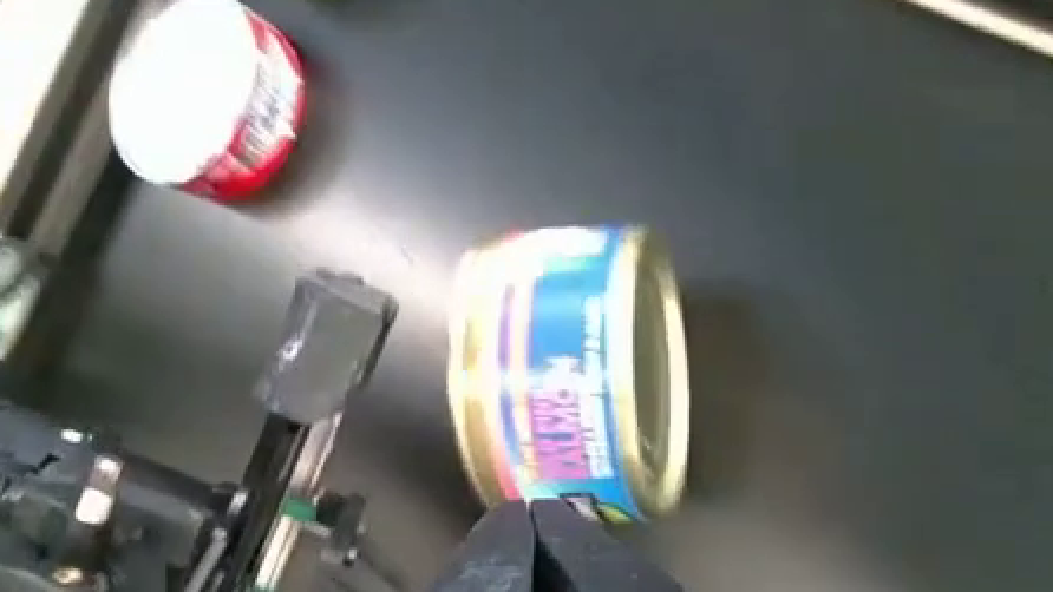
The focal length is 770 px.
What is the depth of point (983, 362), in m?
0.207
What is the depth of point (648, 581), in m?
0.077
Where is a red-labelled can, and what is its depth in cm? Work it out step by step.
Pixel: (206, 93)
Edges: (150, 182), (266, 21)
Span in pixels = √((266 − 150)² + (182 − 21)²) = 198 px
Real span ≈ 8.4 cm
Depth = focal length × real span ÷ span in pixels = 770 × 8.4 ÷ 198 = 32.7 cm
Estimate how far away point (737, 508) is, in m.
0.236
